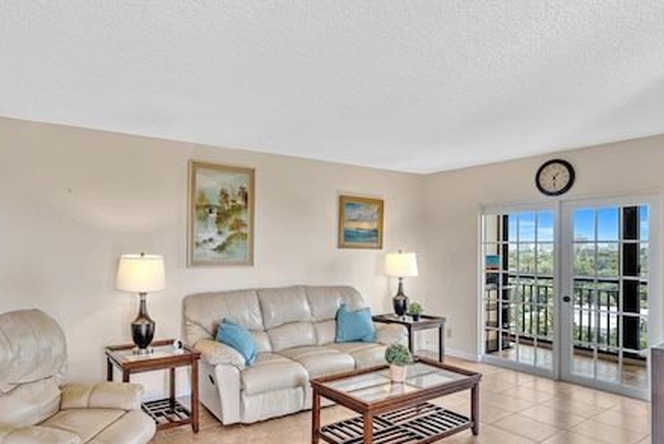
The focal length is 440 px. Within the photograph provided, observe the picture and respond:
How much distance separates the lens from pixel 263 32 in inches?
85.0

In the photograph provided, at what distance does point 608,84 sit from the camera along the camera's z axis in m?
3.05

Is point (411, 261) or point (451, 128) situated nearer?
point (451, 128)

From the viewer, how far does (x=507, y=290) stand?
17.9 feet

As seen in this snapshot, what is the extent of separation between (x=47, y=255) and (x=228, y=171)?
5.84 ft

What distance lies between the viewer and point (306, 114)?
3.44 m

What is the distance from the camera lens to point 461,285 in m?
5.74

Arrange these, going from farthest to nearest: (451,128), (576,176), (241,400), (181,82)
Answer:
(576,176) > (451,128) > (241,400) > (181,82)

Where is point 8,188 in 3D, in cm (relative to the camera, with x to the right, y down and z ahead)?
(-246, -26, 307)

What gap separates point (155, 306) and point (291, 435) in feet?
5.40

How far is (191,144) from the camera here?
160 inches

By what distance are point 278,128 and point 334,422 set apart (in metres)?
2.46

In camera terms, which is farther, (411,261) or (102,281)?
(411,261)

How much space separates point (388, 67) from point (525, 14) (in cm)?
72

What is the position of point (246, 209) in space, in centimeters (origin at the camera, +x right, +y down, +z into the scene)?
(-88, -11, 438)

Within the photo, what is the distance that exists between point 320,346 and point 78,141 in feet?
9.34

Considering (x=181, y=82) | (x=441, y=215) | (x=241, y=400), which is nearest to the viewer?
(x=181, y=82)

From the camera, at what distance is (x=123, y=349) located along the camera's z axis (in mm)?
3270

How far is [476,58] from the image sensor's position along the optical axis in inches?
102

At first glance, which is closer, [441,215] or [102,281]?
[102,281]

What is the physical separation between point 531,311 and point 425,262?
142cm

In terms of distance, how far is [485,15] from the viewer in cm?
215

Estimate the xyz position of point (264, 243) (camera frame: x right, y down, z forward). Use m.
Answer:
(-0.72, 0.23, 4.53)
